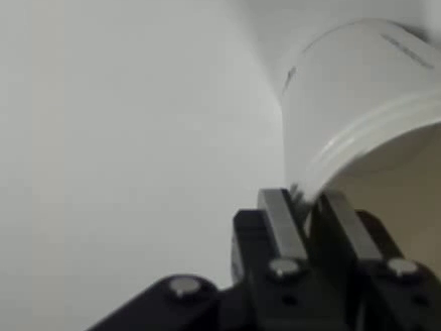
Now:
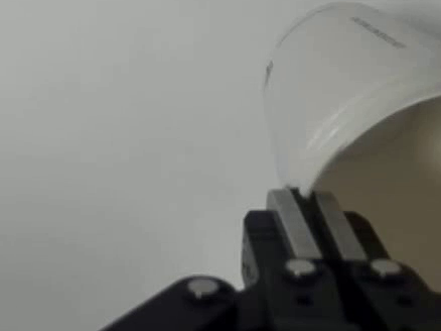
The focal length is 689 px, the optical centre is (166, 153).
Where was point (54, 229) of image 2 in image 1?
hidden
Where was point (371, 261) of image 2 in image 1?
on the gripper
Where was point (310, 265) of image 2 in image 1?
on the gripper
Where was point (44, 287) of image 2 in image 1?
out of view
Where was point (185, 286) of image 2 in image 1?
on the gripper
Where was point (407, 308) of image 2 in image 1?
on the gripper
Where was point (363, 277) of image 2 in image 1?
on the gripper
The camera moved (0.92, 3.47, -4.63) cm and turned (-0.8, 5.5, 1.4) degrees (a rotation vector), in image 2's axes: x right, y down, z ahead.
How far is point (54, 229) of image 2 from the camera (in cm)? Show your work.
Match in image 1: hidden, so can't triangulate
Estimated depth ≈ 35.0 cm
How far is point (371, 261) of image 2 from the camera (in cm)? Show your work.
Match in image 1: it moves with the camera, so can't triangulate
Estimated depth ≈ 13.2 cm
